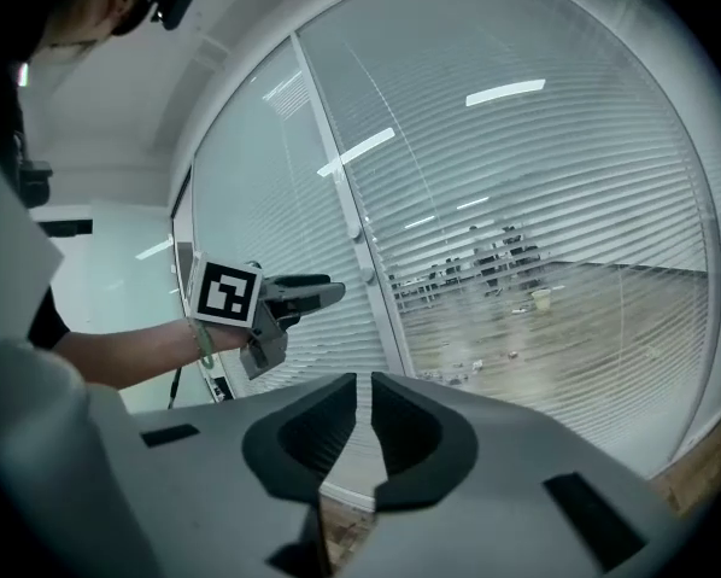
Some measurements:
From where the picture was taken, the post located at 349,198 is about 395 mm away.
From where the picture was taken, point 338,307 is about 478 mm away.
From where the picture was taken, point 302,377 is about 577 mm away.
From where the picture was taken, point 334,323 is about 489 mm away.
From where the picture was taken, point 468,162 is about 295 mm away.
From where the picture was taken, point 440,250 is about 347 mm away.
